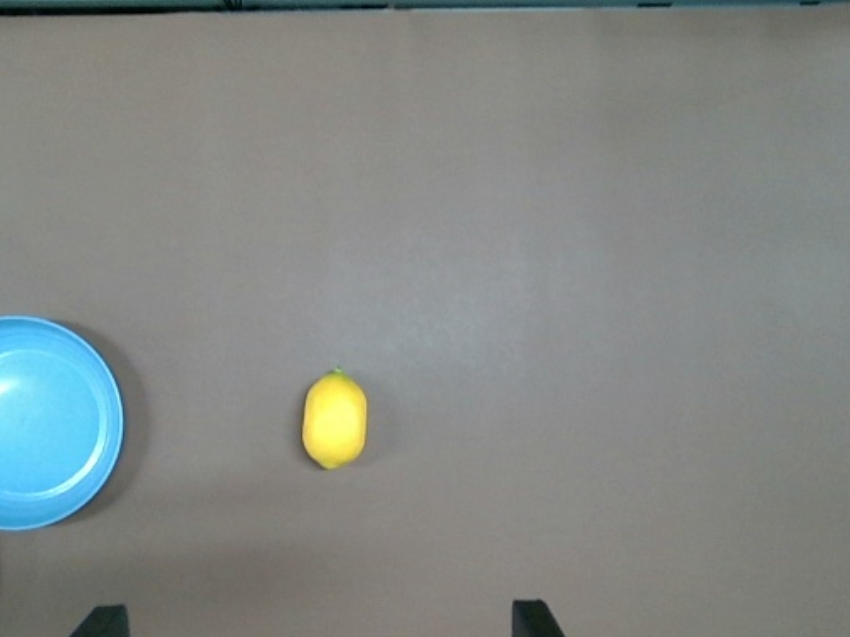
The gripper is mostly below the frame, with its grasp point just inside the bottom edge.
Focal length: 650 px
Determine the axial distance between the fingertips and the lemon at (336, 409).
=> The lemon at (336, 409) lies ahead of the gripper tips, along the gripper axis, by 41.3 cm.
